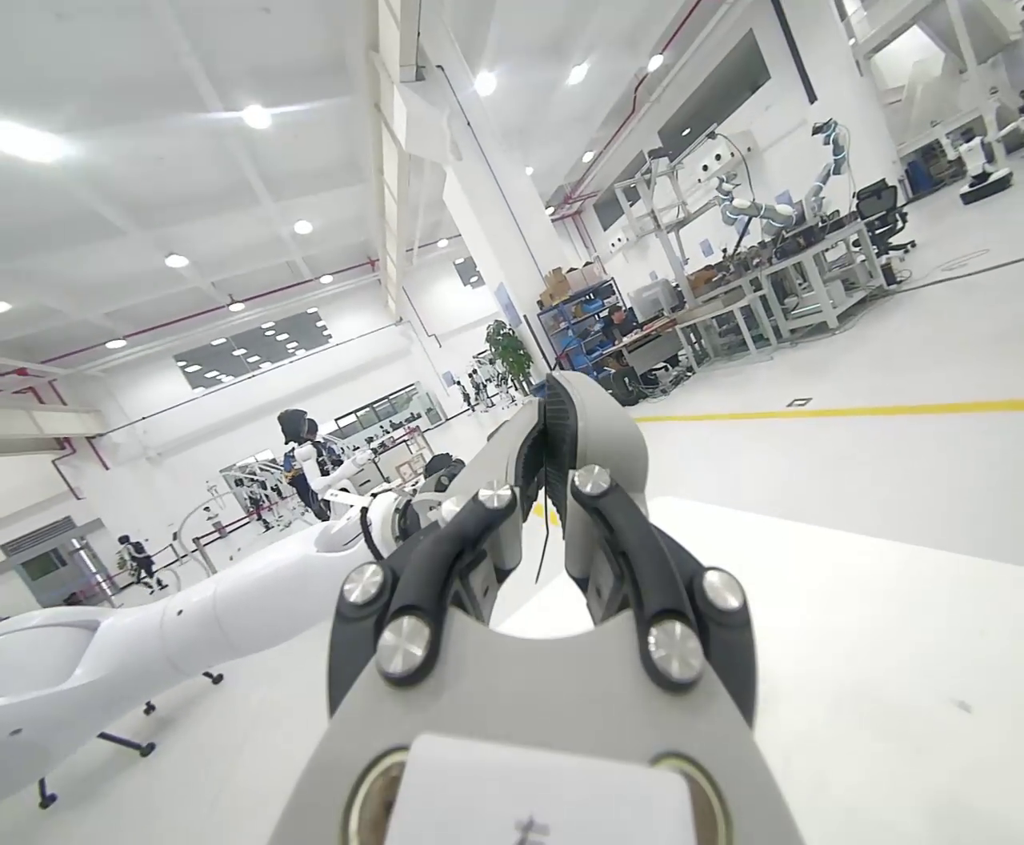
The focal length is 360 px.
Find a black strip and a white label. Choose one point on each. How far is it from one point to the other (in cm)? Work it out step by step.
Black strip: pixel (812, 95), depth ≈ 470.6 cm
White label: pixel (464, 790), depth ≈ 4.2 cm
Gap in the image plane ≈ 535.1 cm
Depth gap = 470.6 − 4.2 = 466.4 cm
Straight-line distance = √(gap in the image plane² + depth gap²) = √(535.1² + 466.4²) = 709.8 cm
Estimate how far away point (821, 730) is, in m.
0.317
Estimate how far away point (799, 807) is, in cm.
27.9
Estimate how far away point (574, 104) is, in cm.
559.6
